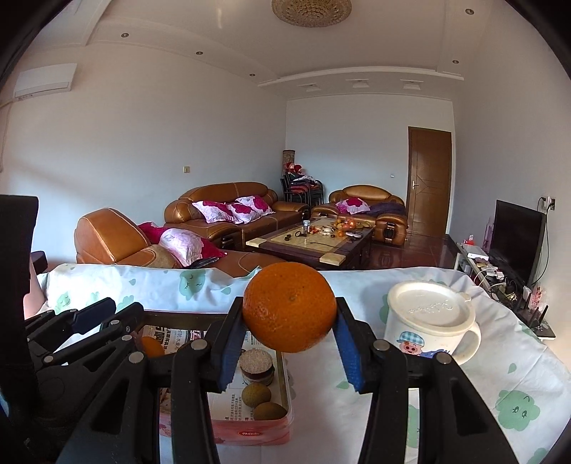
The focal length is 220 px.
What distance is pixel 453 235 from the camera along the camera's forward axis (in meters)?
3.23

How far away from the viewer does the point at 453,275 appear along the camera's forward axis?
30.9 centimetres

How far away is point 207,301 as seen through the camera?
0.28m

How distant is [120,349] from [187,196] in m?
2.83

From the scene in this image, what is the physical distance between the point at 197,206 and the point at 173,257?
1431mm

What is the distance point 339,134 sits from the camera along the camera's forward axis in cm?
397.1

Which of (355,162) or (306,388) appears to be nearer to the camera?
(306,388)

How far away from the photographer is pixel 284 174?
4217mm

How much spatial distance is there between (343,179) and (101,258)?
4.17 m

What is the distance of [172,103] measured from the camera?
2.13m

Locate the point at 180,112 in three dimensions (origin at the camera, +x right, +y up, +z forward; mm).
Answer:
(-1447, 1789, 2275)

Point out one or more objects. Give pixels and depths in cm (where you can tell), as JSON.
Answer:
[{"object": "pink tin tray", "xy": [250, 434]}, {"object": "cork-topped jar", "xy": [255, 368], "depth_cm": 19.0}]

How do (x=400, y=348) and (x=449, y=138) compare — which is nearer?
(x=400, y=348)

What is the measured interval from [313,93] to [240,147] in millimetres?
2041

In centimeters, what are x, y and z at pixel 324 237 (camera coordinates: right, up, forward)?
(32.1, 7.3, 189.9)

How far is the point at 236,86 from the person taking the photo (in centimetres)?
298.1

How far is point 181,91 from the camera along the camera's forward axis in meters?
2.18

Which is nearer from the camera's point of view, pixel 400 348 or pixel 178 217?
pixel 400 348
